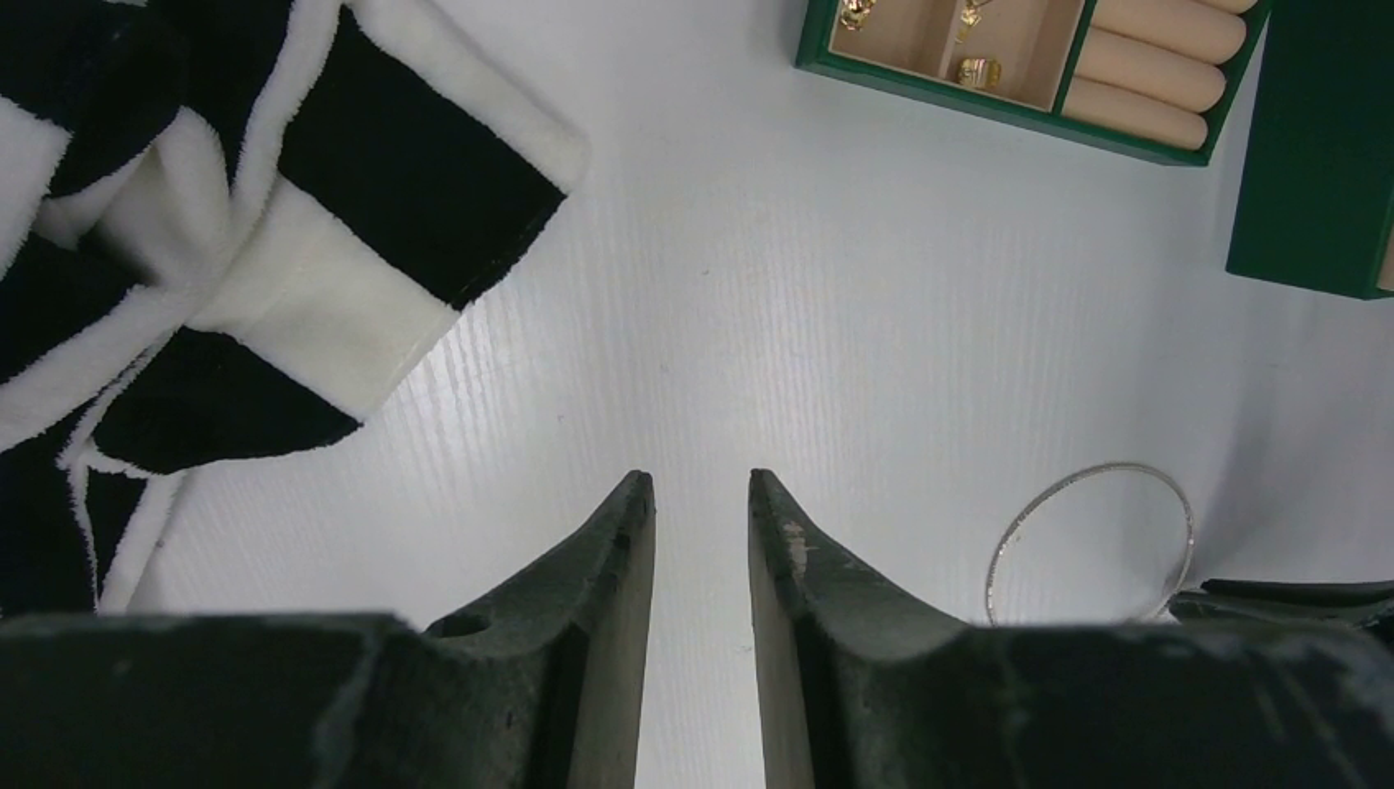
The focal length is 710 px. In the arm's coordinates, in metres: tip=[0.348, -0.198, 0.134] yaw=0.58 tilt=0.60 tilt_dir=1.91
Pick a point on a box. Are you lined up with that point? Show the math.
Box: at (903, 56)
Going straight down, the gripper lands at: (645, 349)
Error right in the image: about 0.089 m
Error up in the image: about 0.102 m
Image right, in the arm's axes = (cos(yaw), sin(yaw)) = (cos(0.58), sin(0.58)) = (0.836, 0.548)
Image up, in the arm's axes = (-sin(yaw), cos(yaw)) = (-0.548, 0.836)
Move = error right * image right + error up * image up = 0.089 * (0.836, 0.548) + 0.102 * (-0.548, 0.836) = (0.019, 0.134) m
New position = tip + move = (0.348, -0.198) + (0.019, 0.134) = (0.367, -0.064) m
Distance to move = sqrt(0.019^2 + 0.134^2) = 0.135 m
Lined up (within 0.02 m)? 0.135 >= 0.02, so no
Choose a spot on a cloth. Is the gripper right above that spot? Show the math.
Cloth: at (288, 176)
Going straight down, the gripper lands at: (645, 349)
Error right in the image: about -0.111 m
Error up in the image: about 0.063 m
Image right, in the arm's axes = (cos(yaw), sin(yaw)) = (cos(0.58), sin(0.58)) = (0.836, 0.548)
Image up, in the arm's axes = (-sin(yaw), cos(yaw)) = (-0.548, 0.836)
Move = error right * image right + error up * image up = -0.111 * (0.836, 0.548) + 0.063 * (-0.548, 0.836) = (-0.127, -0.008) m
New position = tip + move = (0.348, -0.198) + (-0.127, -0.008) = (0.221, -0.206) m
Distance to move = sqrt((-0.127)^2 + (-0.008)^2) = 0.127 m
Lined up (within 0.02 m)? 0.127 >= 0.02, so no
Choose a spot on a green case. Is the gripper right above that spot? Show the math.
Green case: at (821, 61)
Going straight down, the gripper lands at: (645, 349)
Error right in the image: about 0.056 m
Error up in the image: about 0.098 m
Image right, in the arm's axes = (cos(yaw), sin(yaw)) = (cos(0.58), sin(0.58)) = (0.836, 0.548)
Image up, in the arm's axes = (-sin(yaw), cos(yaw)) = (-0.548, 0.836)
Move = error right * image right + error up * image up = 0.056 * (0.836, 0.548) + 0.098 * (-0.548, 0.836) = (-0.007, 0.113) m
New position = tip + move = (0.348, -0.198) + (-0.007, 0.113) = (0.341, -0.085) m
Distance to move = sqrt((-0.007)^2 + 0.113^2) = 0.113 m
Lined up (within 0.02 m)? 0.113 >= 0.02, so no
